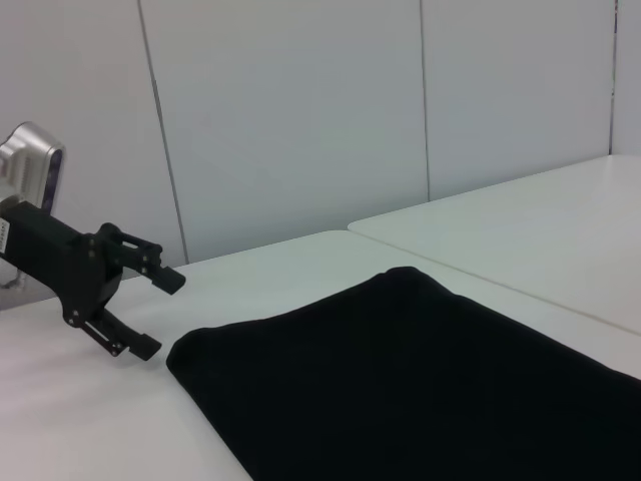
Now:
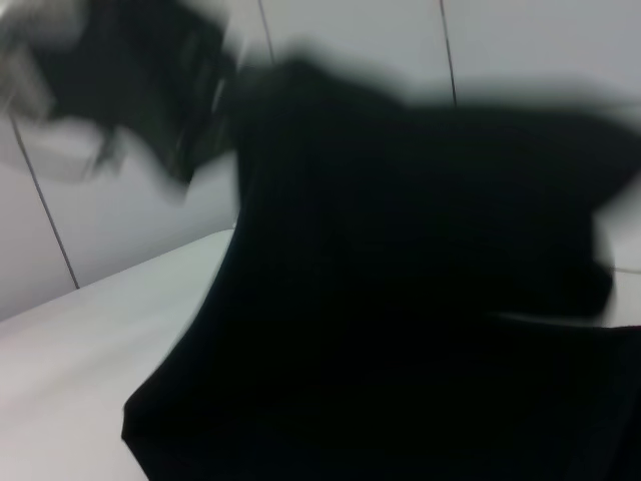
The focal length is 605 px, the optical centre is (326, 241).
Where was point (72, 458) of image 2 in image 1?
[150, 466]
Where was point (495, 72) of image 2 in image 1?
out of view
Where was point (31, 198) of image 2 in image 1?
[159, 165]
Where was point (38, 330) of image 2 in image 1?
[143, 300]
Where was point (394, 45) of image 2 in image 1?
[555, 59]
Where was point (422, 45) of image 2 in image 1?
[586, 63]
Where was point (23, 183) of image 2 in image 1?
[155, 150]
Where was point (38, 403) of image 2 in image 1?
[129, 387]
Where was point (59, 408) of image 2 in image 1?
[147, 399]
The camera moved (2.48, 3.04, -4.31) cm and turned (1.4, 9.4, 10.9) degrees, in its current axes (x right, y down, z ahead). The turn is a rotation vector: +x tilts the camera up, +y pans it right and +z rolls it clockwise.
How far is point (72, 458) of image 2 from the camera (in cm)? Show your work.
In image 1: (150, 466)
Lens distortion: small
Corrected for the turn = (150, 466) rotated by (-1.4, -9.4, -10.9) degrees = (86, 538)
Shift in y = 538 − 458 = 80 px
Pixels from centre = 538 − 241 = 297 px
Depth = (focal length × move down − pixels from centre × move ahead) / shift = (605 × 3.04 − 297 × (-4.31)) / 80 = (1839.2 − (-1280.07)) / 80 = 3119.27 / 80 = 39.0 cm
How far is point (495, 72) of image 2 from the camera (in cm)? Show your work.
In image 1: out of view, so can't triangulate
Estimated depth ≈ 114.7 cm
